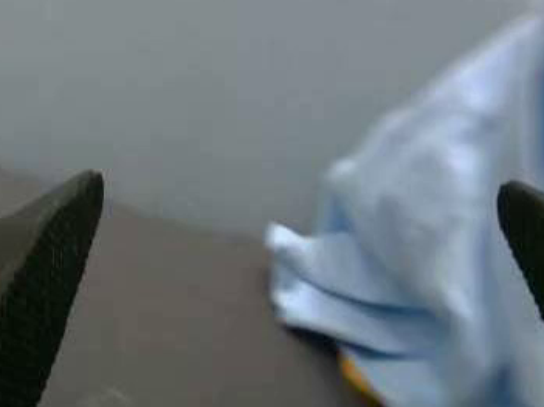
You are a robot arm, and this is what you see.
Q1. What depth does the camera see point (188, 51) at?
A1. ~0.596m

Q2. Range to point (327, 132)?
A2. ~0.657m

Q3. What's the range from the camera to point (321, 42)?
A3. ~0.620m

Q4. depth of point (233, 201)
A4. ~0.665m

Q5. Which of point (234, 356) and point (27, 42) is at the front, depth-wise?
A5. point (234, 356)

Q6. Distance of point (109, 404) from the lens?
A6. ~0.358m

